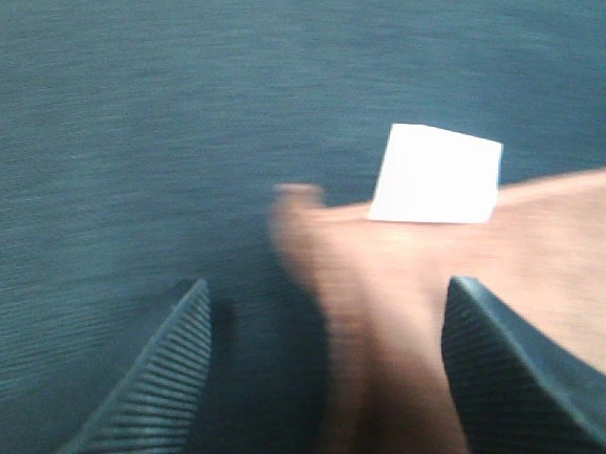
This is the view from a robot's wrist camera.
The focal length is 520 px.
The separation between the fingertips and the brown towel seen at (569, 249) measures 8.9 centimeters.
